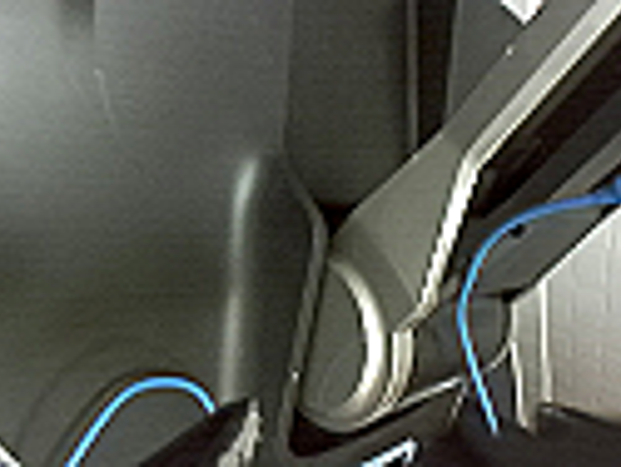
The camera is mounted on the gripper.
1. Determine whether the spot at pixel (7,81) is positioned farther from the camera than the spot at pixel (360,414). Answer yes or no.
No.
2. Please compute the straight-line distance between the spot at pixel (146,260) and the spot at pixel (240,370). Tell me briefly.
I'd say 9.7 centimetres.
3. What's the depth of the spot at pixel (206,181) in this frame? Tell me briefly.
Depth: 26.2 centimetres.
4. From the camera's point of view, how much farther is the spot at pixel (543,375) than the spot at pixel (240,370)? Tell me briefly.
132.9 centimetres farther.
5. For this image, determine the depth of the spot at pixel (146,260). Tell me briefly.
About 24.1 centimetres from the camera.
6. How far away from the viewer does the spot at pixel (216,320) sit? Tell me briefly.
Its depth is about 27.4 centimetres.
